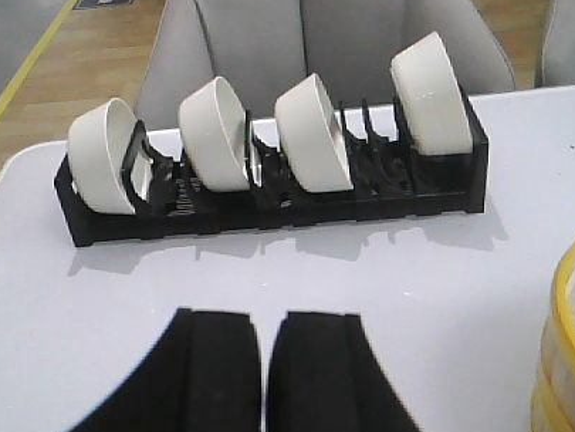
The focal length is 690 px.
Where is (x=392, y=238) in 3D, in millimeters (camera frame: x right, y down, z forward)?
(97, 20, 650)

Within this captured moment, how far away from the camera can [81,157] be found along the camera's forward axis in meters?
0.635

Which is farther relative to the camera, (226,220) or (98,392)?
(226,220)

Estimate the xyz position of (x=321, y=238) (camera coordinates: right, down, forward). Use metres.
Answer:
(0.032, 0.021, 0.659)

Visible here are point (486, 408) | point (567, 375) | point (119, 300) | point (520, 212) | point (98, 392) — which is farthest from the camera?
point (520, 212)

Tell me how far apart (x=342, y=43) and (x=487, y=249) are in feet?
1.411

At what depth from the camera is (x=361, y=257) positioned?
2.075 feet

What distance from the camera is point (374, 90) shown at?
3.132 ft

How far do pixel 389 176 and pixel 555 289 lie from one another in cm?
30.6

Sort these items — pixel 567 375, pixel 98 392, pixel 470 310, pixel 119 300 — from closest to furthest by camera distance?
1. pixel 567 375
2. pixel 98 392
3. pixel 470 310
4. pixel 119 300

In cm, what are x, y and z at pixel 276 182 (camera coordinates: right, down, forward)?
(-1.1, -3.3, 67.8)

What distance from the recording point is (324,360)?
0.100 m

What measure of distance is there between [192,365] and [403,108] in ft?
1.842

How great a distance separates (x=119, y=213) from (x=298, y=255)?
179 millimetres

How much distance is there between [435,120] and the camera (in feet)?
2.018

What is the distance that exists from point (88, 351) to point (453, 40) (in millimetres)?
588

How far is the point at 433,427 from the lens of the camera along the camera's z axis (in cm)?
48.7

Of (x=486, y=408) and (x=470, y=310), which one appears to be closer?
(x=486, y=408)

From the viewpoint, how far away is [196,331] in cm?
10.5

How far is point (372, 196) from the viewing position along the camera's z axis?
662mm

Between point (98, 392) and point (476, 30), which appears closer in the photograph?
point (98, 392)

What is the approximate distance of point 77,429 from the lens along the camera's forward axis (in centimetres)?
7.9

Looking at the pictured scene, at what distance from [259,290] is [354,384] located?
0.518 m
